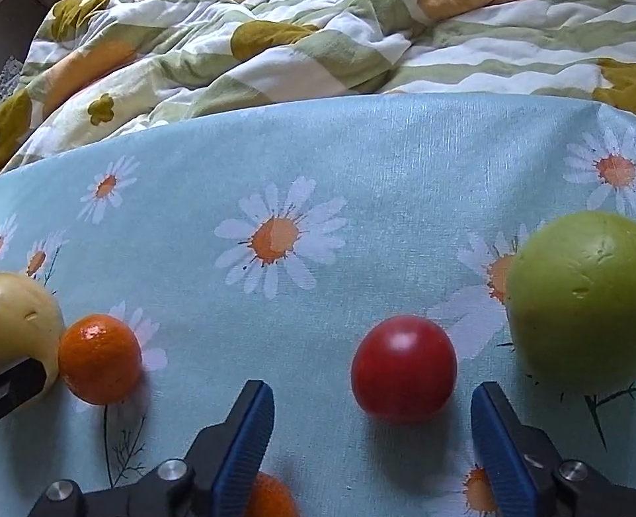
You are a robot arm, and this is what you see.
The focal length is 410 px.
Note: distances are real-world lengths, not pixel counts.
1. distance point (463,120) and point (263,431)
6.3 inches
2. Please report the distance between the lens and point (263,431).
4.1 inches
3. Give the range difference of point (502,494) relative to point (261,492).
-0.9 inches
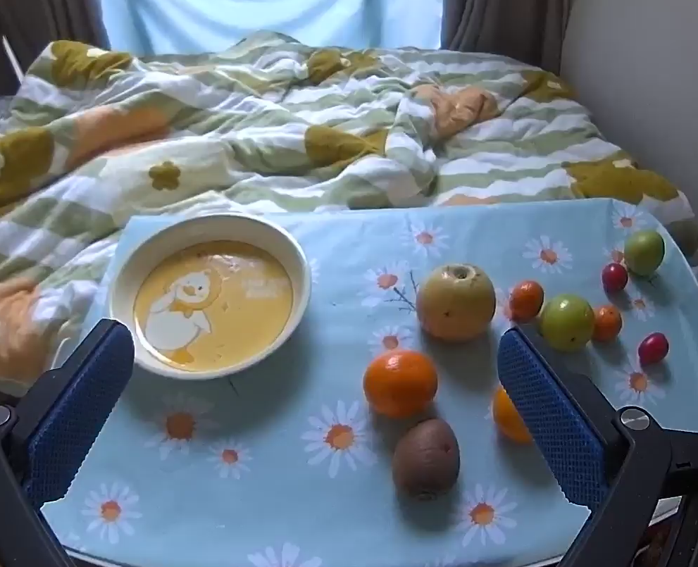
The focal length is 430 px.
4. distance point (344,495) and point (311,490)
1.0 inches
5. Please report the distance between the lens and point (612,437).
2.7 inches
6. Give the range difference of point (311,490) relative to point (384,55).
-33.7 inches
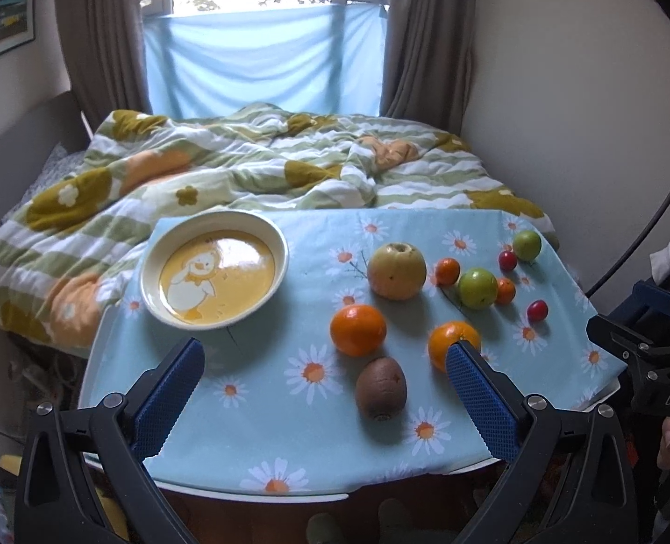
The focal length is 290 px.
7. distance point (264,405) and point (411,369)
6.3 inches
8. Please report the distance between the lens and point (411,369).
11.6 inches
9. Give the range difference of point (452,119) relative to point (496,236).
33.4 inches
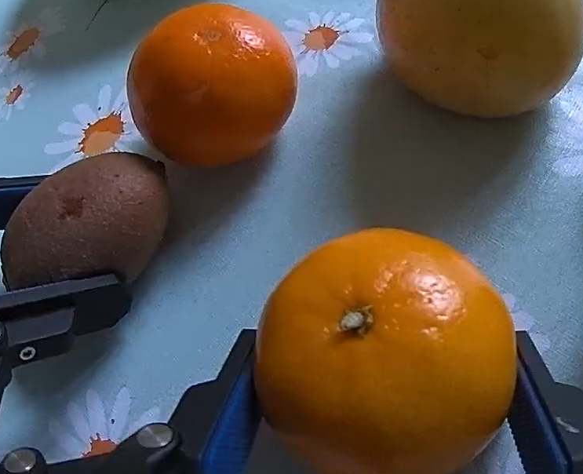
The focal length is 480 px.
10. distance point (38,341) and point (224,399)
2.4 inches
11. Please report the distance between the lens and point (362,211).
5.9 inches
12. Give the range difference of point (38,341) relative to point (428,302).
1.2 inches
